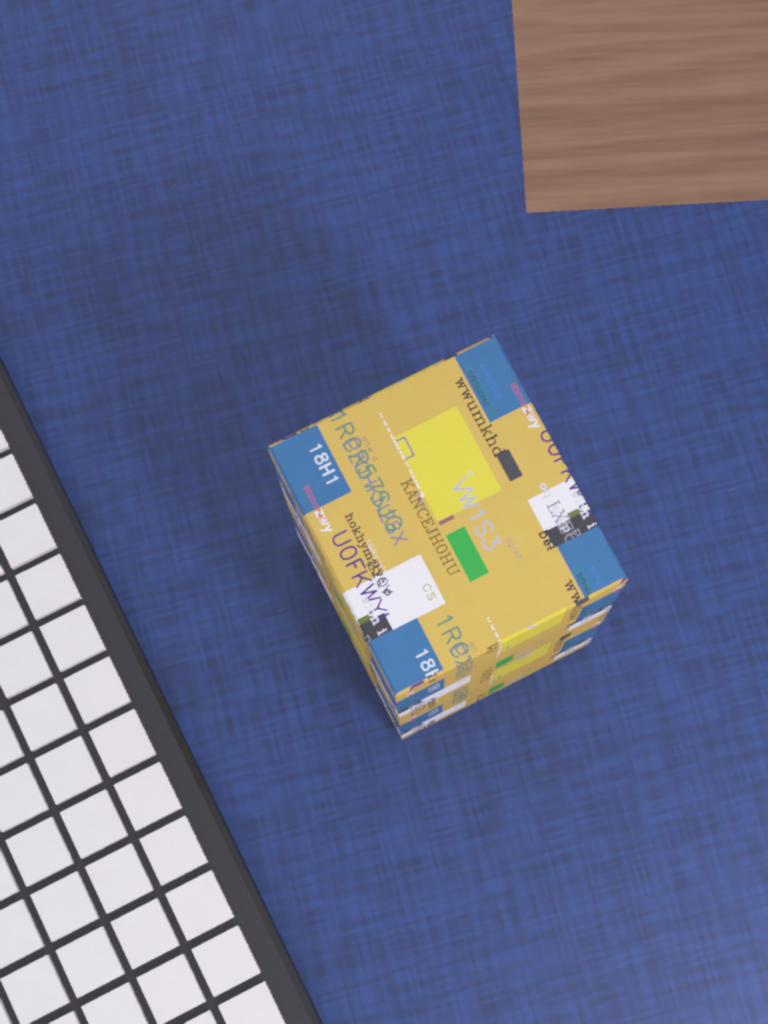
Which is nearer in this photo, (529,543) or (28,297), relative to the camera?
(529,543)

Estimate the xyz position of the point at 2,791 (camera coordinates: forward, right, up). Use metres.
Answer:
(0.574, -0.121, -0.089)

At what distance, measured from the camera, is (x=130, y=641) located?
1.925 feet

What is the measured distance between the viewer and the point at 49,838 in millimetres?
570

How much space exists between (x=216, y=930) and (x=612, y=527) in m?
0.185

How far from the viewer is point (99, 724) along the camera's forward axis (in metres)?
0.581

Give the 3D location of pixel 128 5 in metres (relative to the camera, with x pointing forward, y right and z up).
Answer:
(0.650, -0.092, 0.183)

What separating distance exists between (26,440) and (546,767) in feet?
0.667

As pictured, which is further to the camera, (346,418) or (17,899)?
(17,899)

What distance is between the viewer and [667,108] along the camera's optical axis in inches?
25.05

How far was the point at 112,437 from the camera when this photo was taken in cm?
61.6

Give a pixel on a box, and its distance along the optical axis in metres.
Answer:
(448, 535), 0.482 metres

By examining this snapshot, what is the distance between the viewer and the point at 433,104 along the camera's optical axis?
2.097ft

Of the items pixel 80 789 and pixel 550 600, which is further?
pixel 80 789

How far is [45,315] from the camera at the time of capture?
626mm

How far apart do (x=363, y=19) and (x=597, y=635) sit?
236mm

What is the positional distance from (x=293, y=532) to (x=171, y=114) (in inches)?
6.24

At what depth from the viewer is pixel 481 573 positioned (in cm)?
47.9
